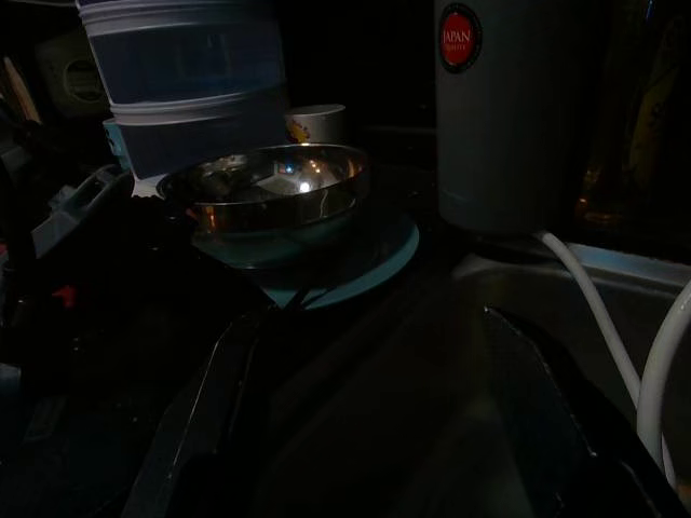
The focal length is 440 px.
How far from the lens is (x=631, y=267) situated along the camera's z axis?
0.332 m

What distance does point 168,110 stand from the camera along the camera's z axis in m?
0.517

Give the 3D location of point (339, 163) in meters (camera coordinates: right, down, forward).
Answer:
(-0.005, -0.078, 0.385)

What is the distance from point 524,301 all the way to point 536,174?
0.103 meters

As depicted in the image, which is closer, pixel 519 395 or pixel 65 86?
pixel 519 395

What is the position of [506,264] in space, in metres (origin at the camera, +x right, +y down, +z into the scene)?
(0.140, 0.011, 0.376)

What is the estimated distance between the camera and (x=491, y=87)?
323 millimetres

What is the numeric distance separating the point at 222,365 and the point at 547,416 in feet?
0.193

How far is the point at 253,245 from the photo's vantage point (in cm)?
30.4

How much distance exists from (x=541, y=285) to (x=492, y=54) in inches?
7.21

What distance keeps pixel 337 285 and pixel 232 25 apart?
1.265ft

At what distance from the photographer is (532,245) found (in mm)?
379

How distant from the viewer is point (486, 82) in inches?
12.72

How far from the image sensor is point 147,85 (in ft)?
1.691

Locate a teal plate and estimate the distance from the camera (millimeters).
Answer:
(368, 264), 328 millimeters

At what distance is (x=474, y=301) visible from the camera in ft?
1.191

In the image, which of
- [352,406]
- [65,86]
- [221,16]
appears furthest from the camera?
[65,86]

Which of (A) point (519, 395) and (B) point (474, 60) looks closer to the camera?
(A) point (519, 395)

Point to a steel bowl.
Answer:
(269, 193)
